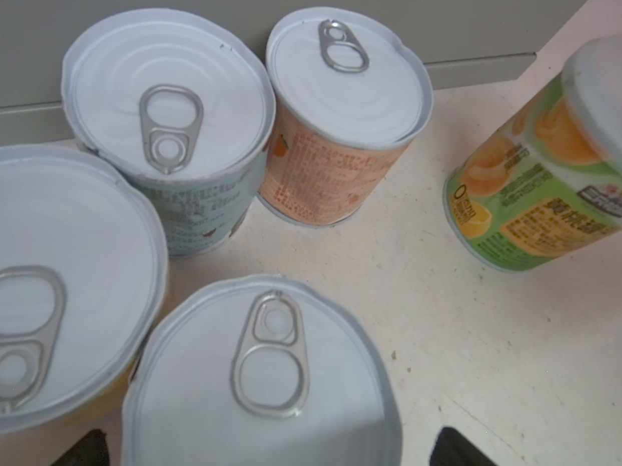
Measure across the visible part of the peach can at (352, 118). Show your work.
True size ≈ 6.5 cm
Opposite edges: (276, 115), (427, 121)
Apparent size = √((427 - 276)² + (121 - 115)²) = 151 px
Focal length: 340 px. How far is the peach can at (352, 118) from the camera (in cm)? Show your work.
Depth = focal length × true size / apparent size = 340 × 6.5 / 151 = 14.6 cm
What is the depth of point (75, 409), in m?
0.084
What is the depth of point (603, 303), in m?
0.207
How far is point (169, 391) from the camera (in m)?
0.088
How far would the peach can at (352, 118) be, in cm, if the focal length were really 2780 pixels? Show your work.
Depth = focal length × true size / apparent size = 2780 × 6.5 / 151 = 119.7 cm
